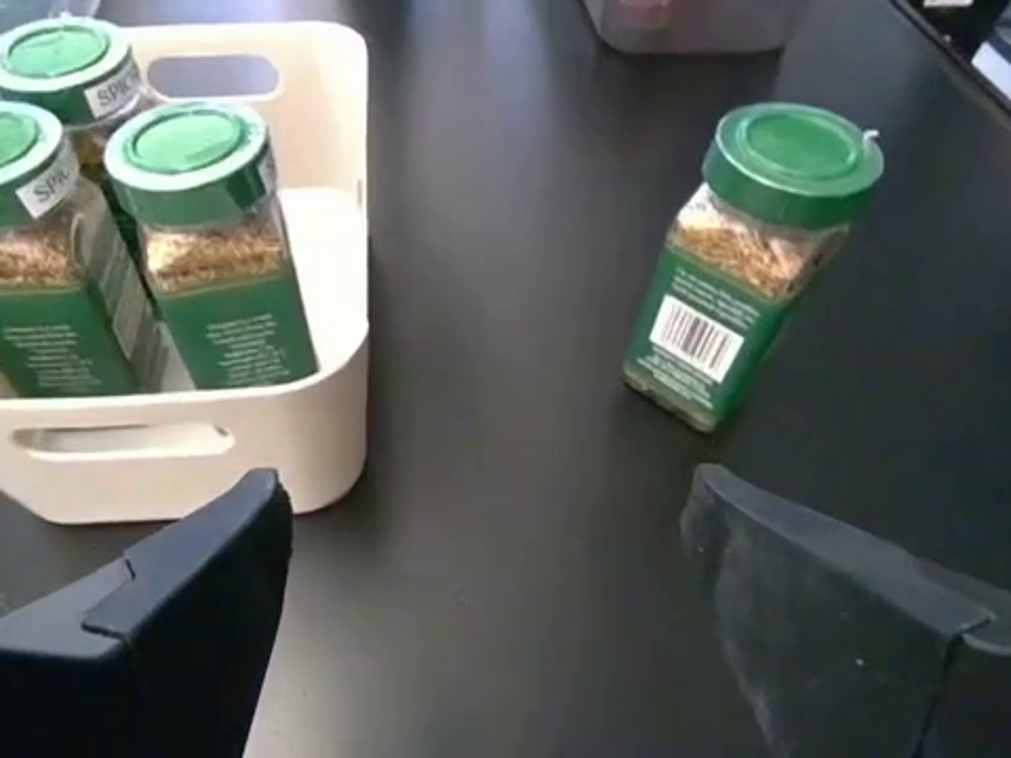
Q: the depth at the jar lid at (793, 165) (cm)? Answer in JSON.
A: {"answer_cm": 18.2}
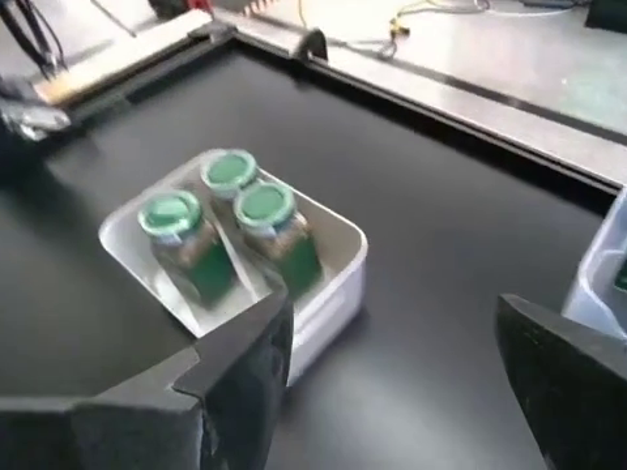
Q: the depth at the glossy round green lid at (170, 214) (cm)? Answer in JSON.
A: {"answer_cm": 31.7}
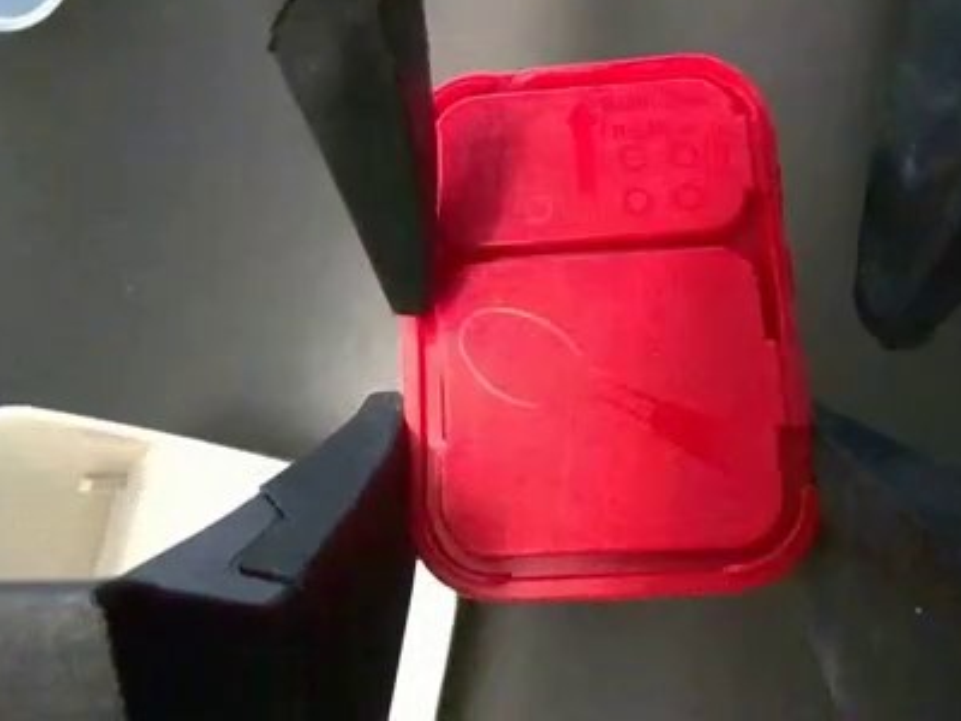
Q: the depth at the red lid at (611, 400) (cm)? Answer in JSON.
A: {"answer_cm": 9.3}
